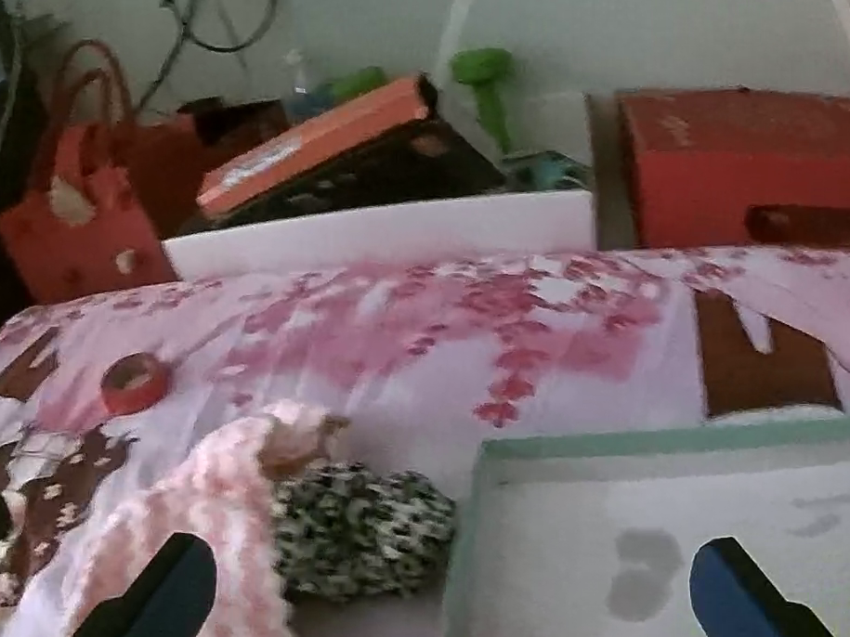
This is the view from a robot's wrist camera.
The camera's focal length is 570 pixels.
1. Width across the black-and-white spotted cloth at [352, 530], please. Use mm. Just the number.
69
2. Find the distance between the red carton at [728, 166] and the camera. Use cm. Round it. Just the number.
40
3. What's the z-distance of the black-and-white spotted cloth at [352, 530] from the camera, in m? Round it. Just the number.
0.23
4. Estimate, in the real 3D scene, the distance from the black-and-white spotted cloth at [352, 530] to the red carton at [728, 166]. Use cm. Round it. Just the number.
40
